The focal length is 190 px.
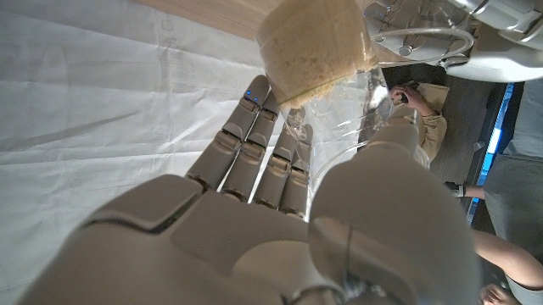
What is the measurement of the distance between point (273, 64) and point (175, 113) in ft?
1.576

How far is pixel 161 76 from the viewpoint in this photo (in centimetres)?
46.6

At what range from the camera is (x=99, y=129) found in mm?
419

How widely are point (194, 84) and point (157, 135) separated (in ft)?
0.525

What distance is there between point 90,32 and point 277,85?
50.9cm

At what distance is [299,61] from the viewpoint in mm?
94

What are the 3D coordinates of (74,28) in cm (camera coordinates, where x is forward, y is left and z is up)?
(36.9, 39.3, 23.7)

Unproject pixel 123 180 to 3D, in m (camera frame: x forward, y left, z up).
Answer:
(0.463, 0.372, -0.050)

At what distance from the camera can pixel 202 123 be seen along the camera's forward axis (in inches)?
21.37

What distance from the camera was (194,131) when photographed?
53.6cm

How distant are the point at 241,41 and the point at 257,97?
538 millimetres

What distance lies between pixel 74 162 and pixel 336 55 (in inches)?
22.15

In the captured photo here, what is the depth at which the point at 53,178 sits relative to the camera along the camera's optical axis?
39.3cm

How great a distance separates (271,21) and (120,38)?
494mm

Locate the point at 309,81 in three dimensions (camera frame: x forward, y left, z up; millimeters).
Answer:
(95, -17, 36)

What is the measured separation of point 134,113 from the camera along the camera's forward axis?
0.449 m

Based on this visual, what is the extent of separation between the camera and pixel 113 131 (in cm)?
43.3

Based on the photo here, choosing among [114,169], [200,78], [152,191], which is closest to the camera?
[152,191]

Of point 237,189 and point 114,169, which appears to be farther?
point 114,169

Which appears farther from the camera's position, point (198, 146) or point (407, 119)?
point (198, 146)

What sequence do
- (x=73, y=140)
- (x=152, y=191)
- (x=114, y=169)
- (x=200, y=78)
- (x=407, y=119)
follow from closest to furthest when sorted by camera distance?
(x=152, y=191) → (x=407, y=119) → (x=73, y=140) → (x=114, y=169) → (x=200, y=78)

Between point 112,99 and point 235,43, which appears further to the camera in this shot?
point 235,43

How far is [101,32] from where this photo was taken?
1.286 ft
